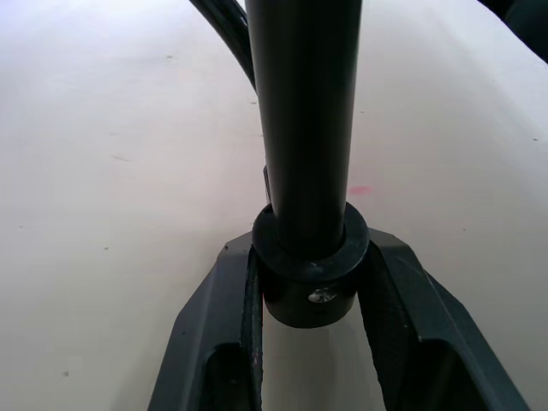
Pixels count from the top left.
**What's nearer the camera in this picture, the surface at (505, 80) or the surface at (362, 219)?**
the surface at (362, 219)

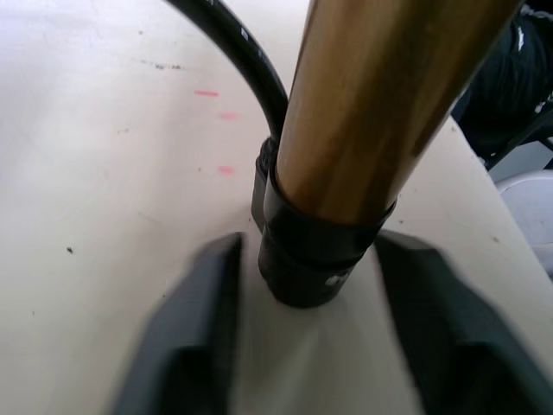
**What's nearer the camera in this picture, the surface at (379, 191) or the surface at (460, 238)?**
the surface at (379, 191)

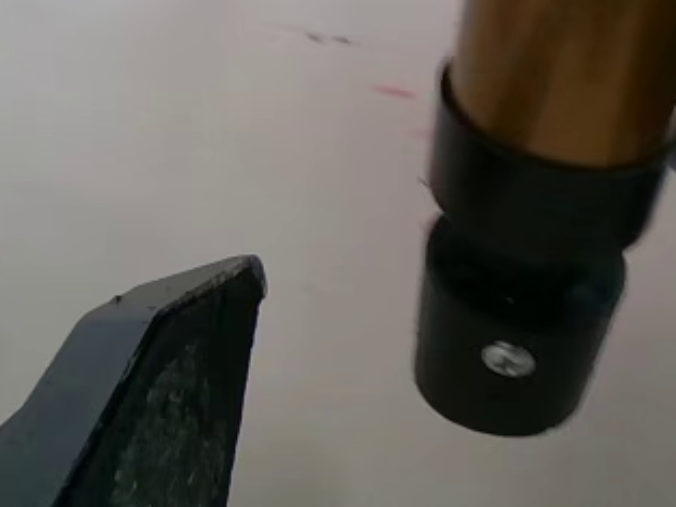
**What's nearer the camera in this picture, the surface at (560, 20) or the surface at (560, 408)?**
the surface at (560, 20)

